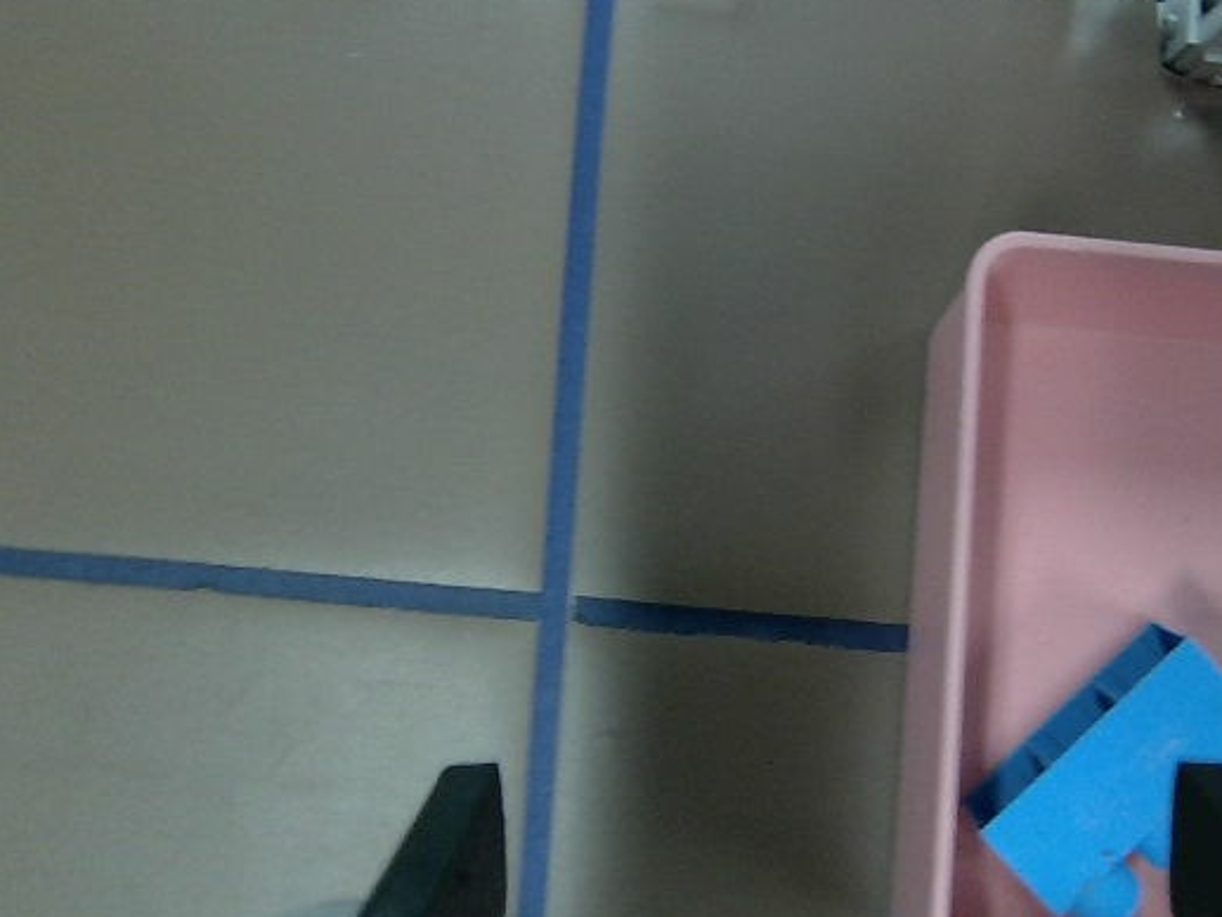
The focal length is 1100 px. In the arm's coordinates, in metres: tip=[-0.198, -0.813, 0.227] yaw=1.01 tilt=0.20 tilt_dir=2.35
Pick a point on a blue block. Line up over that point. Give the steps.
Blue block: pixel (1081, 795)
Spot straight below the gripper: (773, 604)
Offset right in the image ≈ 0.096 m
Offset up in the image ≈ -0.059 m
Image right, in the arm's axes = (cos(yaw), sin(yaw)) = (cos(1.01), sin(1.01)) = (0.532, 0.847)
Image up, in the arm's axes = (-sin(yaw), cos(yaw)) = (-0.847, 0.532)
Move = offset right × image right + offset up × image up = 0.096 × (0.532, 0.847) + (-0.059) × (-0.847, 0.532) = (0.101, 0.050) m
Goal = tip + move = (-0.198, -0.813) + (0.101, 0.050) = (-0.097, -0.763) m
Length of the move = √(0.101² + 0.050²) = 0.113 m
Lined up to begin with (within 0.02 m)? 0.113 ≥ 0.02, so no
